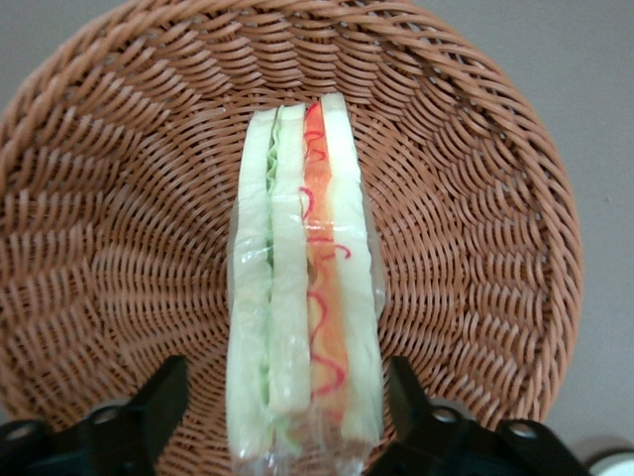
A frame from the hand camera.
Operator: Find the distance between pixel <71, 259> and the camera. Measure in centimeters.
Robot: Depth: 21.3 centimeters.
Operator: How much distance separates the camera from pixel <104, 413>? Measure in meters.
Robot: Approximately 0.107 meters.
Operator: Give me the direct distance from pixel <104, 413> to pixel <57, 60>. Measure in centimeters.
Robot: Somewhere around 14.4 centimeters.
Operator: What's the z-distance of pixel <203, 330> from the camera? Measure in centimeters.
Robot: It's about 22.9 centimeters away.
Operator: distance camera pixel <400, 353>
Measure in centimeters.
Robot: It's roughly 22.8 centimeters from the lens.
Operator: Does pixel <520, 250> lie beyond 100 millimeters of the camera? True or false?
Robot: true
